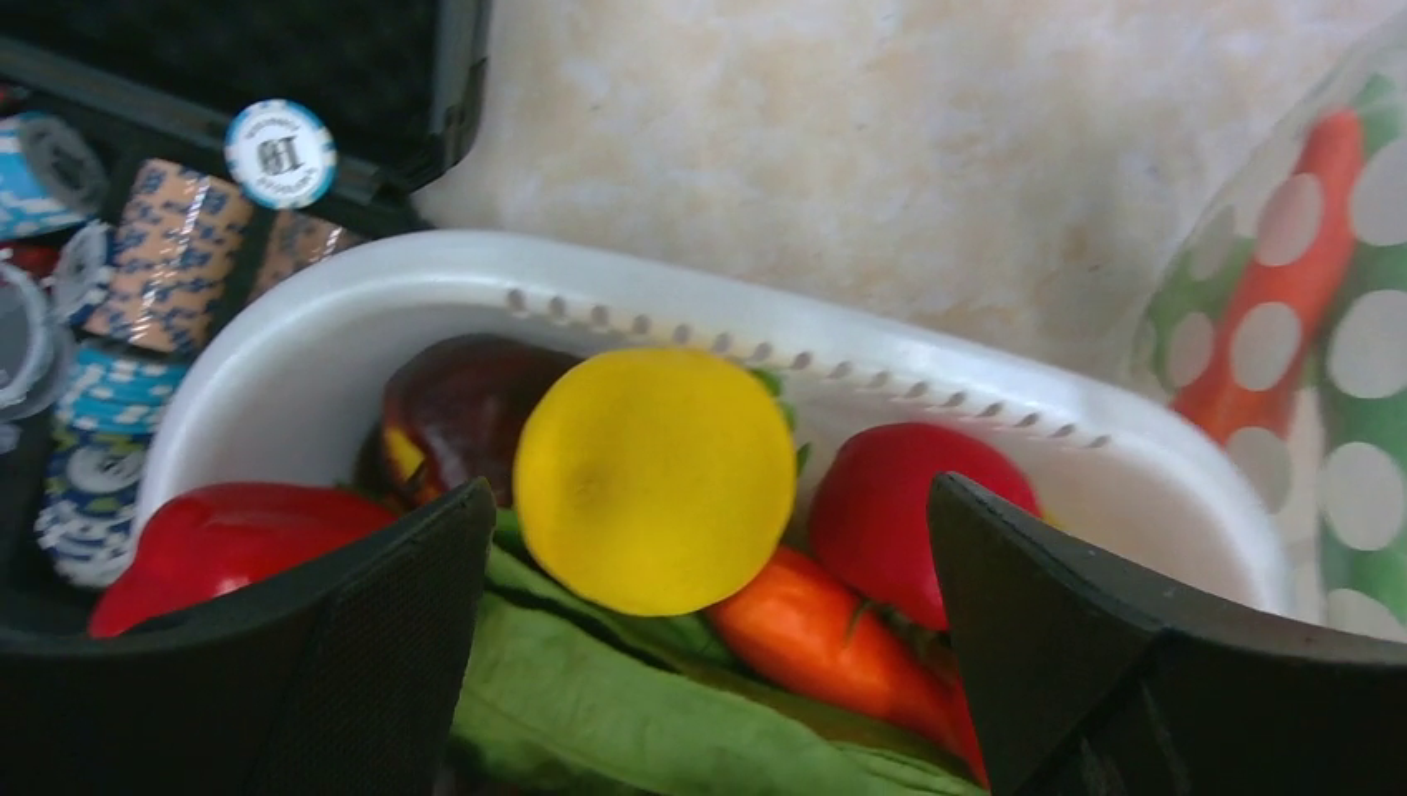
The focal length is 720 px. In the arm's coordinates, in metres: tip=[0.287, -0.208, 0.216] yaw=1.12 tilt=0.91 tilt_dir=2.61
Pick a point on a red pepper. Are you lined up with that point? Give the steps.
Red pepper: at (236, 531)
Going straight down, the gripper lands at: (701, 478)
Gap right in the picture ≈ -0.114 m
Gap up in the picture ≈ -0.013 m
Picture right, in the arm's axes = (cos(yaw), sin(yaw)) = (cos(1.12), sin(1.12)) = (0.436, 0.900)
Picture up, in the arm's axes = (-sin(yaw), cos(yaw)) = (-0.900, 0.436)
Move = gap right · picture right + gap up · picture up = -0.114 · (0.436, 0.900) + (-0.013) · (-0.900, 0.436) = (-0.038, -0.108) m
Goal = tip + move = (0.287, -0.208) + (-0.038, -0.108) = (0.249, -0.316) m
Distance to move = √((-0.038)² + (-0.108)²) = 0.114 m
Lined up (within 0.02 m)? 0.114 ≥ 0.02, so no
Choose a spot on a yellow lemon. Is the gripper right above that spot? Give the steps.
Yellow lemon: at (657, 456)
Going straight down, the gripper lands at: (701, 478)
Gap right in the picture ≈ -0.012 m
Gap up in the picture ≈ 0.006 m
Picture right, in the arm's axes = (cos(yaw), sin(yaw)) = (cos(1.12), sin(1.12)) = (0.436, 0.900)
Picture up, in the arm's axes = (-sin(yaw), cos(yaw)) = (-0.900, 0.436)
Move = gap right · picture right + gap up · picture up = -0.012 · (0.436, 0.900) + 0.006 · (-0.900, 0.436) = (-0.011, -0.008) m
Goal = tip + move = (0.287, -0.208) + (-0.011, -0.008) = (0.276, -0.216) m
Distance to move = √((-0.011)² + (-0.008)²) = 0.014 m
Lined up (within 0.02 m)? 0.014 < 0.02, so yes
